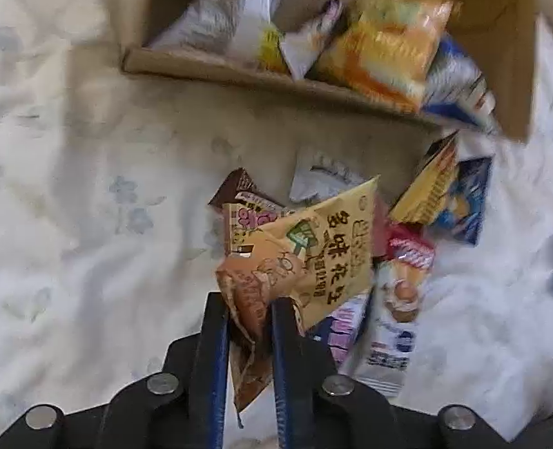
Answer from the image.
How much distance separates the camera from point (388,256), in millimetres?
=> 232 mm.
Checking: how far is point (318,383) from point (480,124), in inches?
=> 10.3 in.
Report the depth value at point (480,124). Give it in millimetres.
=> 269 mm.
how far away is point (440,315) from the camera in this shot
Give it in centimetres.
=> 27.1 cm.
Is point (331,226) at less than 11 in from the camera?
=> Yes.
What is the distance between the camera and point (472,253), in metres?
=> 0.300 m.
